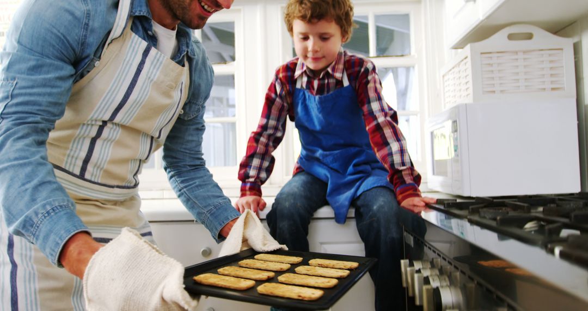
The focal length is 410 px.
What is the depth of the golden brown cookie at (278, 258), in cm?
75.6
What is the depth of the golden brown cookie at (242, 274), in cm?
66.0
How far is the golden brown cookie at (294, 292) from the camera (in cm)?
54.4
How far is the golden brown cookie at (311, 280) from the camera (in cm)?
61.2
